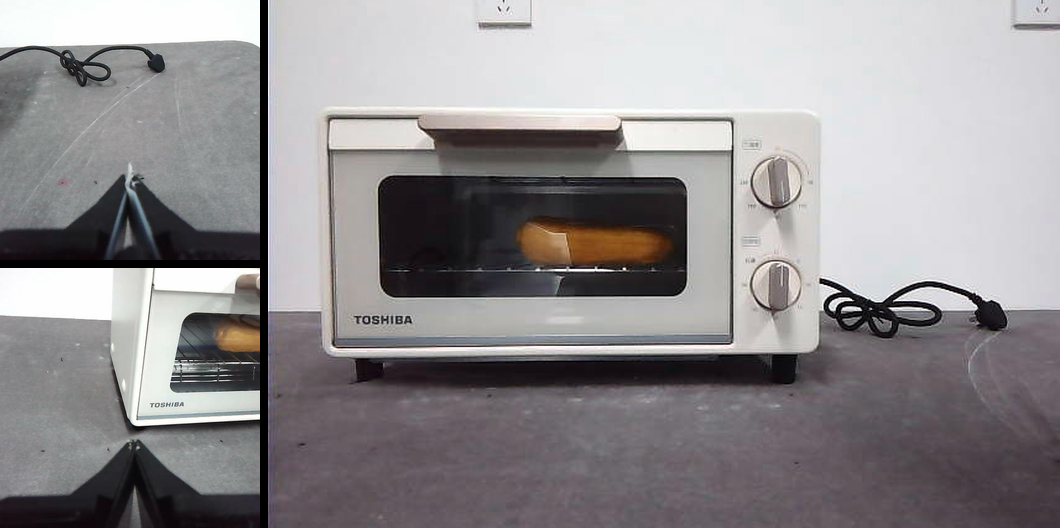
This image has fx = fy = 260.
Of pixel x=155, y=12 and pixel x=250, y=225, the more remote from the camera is pixel x=155, y=12.
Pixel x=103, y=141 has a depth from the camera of 34 cm.
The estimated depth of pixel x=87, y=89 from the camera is 48 cm.
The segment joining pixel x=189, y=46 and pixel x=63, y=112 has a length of 45 cm.
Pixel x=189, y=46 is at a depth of 70 cm.
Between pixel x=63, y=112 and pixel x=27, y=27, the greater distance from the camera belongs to pixel x=27, y=27.
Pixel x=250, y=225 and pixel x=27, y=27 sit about 68 cm from each other.
